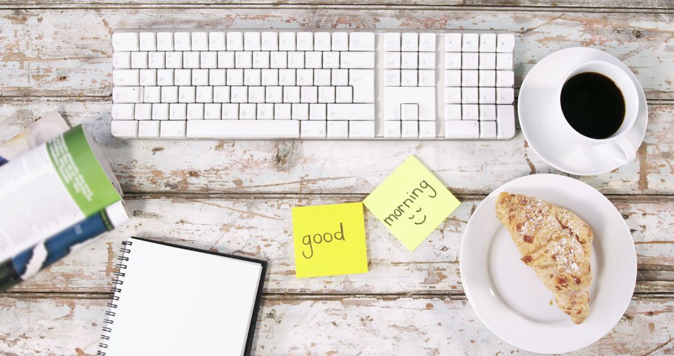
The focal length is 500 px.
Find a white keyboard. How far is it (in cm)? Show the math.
Position in the image: (311, 84)
Edges: (114, 84), (513, 84)
Size in pixels = 513 − 114 = 399 px
Physical size ≈ 44.0 cm
Depth = focal length × physical size / size in pixels = 500 × 44.0 / 399 = 55.1 cm
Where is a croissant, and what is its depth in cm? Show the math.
Position in the image: (551, 248)
Edges: (504, 192), (589, 312)
Size in pixels = √((589 − 504)² + (312 − 192)²) = 147 px
Physical size ≈ 15.3 cm
Depth = focal length × physical size / size in pixels = 500 × 15.3 / 147 = 52.0 cm
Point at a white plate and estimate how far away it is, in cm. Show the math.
Position in the image: (542, 116)
Edges: (538, 64), (603, 172)
Size in pixels = √((603 − 538)² + (172 − 64)²) = 126 px
Physical size ≈ 13.8 cm
Depth = focal length × physical size / size in pixels = 500 × 13.8 / 126 = 54.8 cm
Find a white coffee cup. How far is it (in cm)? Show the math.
Position in the image: (630, 108)
Edges: (593, 60), (623, 163)
Size in pixels = √((623 − 593)² + (163 − 60)²) = 107 px
Physical size ≈ 10.8 cm
Depth = focal length × physical size / size in pixels = 500 × 10.8 / 107 = 50.5 cm
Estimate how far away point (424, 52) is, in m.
0.554
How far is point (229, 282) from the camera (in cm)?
56.0
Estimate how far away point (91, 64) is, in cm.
59.6
